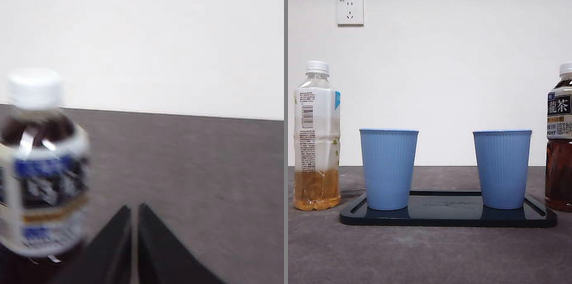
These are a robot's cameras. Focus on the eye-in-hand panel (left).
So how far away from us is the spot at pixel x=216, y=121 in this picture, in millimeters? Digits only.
718
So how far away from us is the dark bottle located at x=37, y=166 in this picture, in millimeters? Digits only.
211
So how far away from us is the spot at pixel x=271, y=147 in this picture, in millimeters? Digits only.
625
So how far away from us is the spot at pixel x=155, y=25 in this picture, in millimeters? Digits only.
671
